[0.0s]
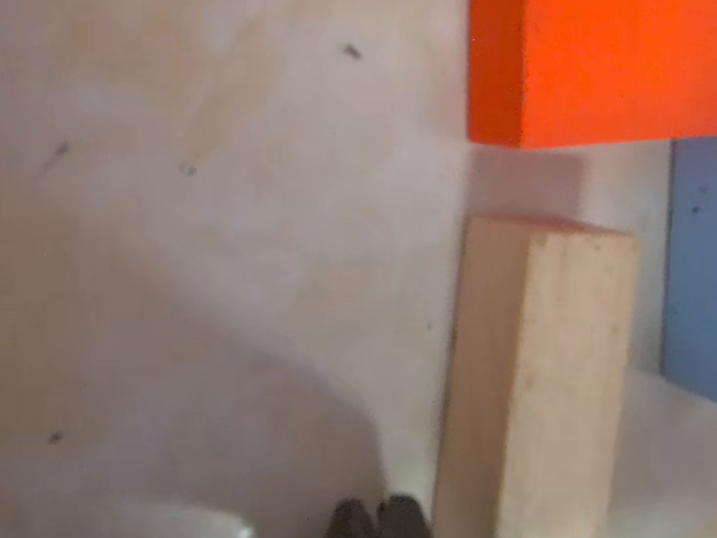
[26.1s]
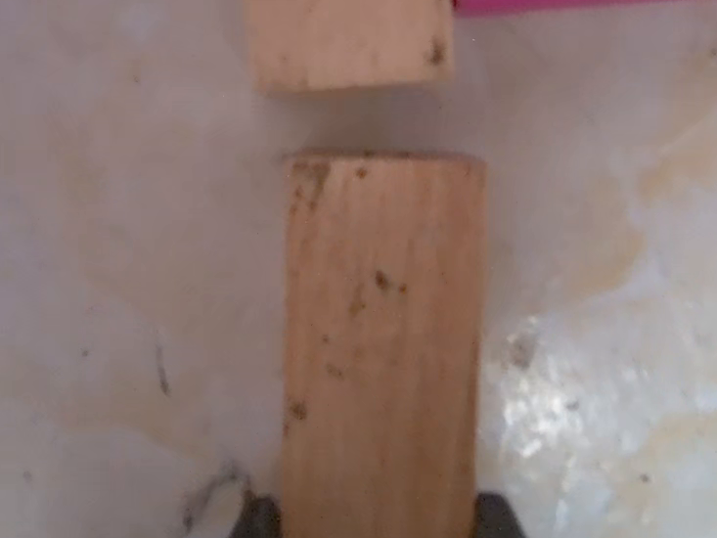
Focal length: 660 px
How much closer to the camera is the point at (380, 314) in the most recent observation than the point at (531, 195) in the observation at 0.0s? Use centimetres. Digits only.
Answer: 2.5
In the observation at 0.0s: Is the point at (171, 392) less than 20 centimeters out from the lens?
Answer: yes
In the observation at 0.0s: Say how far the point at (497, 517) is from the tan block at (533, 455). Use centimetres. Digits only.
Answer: 1.0
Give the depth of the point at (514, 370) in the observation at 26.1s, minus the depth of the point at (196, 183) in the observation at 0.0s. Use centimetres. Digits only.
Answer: 2.2
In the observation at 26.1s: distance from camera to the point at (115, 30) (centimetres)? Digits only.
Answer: 8.6
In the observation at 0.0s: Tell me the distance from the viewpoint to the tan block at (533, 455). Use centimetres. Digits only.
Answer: 10.1
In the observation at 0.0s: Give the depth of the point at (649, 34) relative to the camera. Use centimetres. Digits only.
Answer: 9.6
